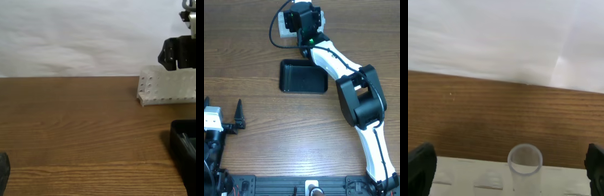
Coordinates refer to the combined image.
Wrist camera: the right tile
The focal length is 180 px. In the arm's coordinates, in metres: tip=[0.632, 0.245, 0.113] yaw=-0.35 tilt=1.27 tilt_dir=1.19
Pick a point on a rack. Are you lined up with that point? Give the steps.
Rack: at (472, 177)
Spot straight below the gripper: (509, 193)
Offset right in the picture ≈ -0.042 m
Offset up in the picture ≈ 0.016 m
Picture right, in the arm's axes = (cos(yaw), sin(yaw)) = (cos(-0.35), sin(-0.35)) = (0.939, -0.343)
Picture up, in the arm's axes = (-sin(yaw), cos(yaw)) = (0.343, 0.939)
Move = offset right · picture right + offset up · picture up = -0.042 · (0.939, -0.343) + 0.016 · (0.343, 0.939) = (-0.034, 0.029) m
Goal = tip + move = (0.632, 0.245) + (-0.034, 0.029) = (0.598, 0.274) m
Length of the move = √((-0.034)² + 0.029²) = 0.045 m
Lined up (within 0.02 m)? 0.045 ≥ 0.02, so no
